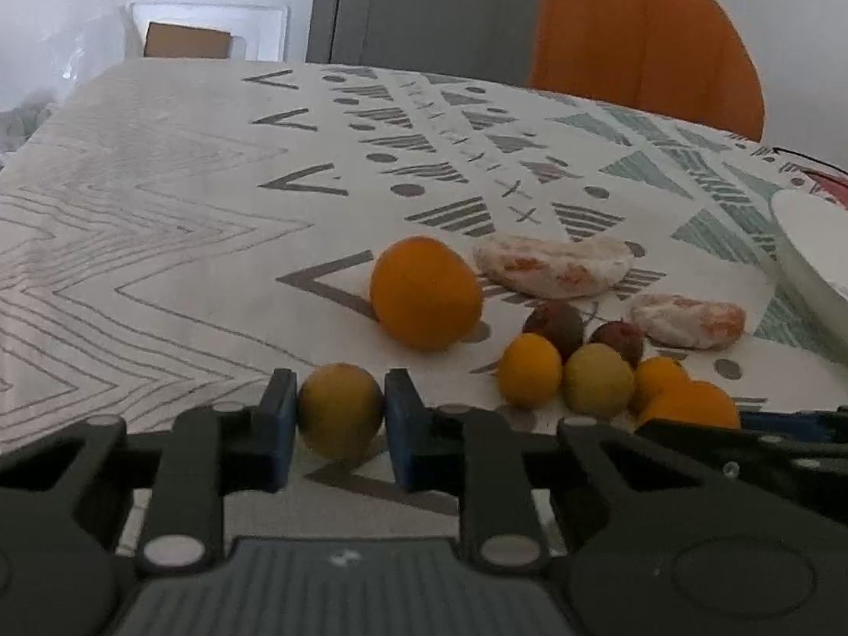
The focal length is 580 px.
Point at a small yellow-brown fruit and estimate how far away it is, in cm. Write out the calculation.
Pixel: (340, 411)
Edges: (325, 459), (353, 364)
Size in the image = sqrt((353 - 325)^2 + (459 - 364)^2) = 99 px
Actual size ≈ 2.7 cm
Depth = focal length * actual size / size in the image = 580 * 2.7 / 99 = 15.8 cm
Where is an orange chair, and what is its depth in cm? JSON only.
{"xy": [647, 41], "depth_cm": 76.5}
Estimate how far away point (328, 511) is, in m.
0.15
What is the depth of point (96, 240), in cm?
23.0
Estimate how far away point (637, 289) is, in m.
0.26
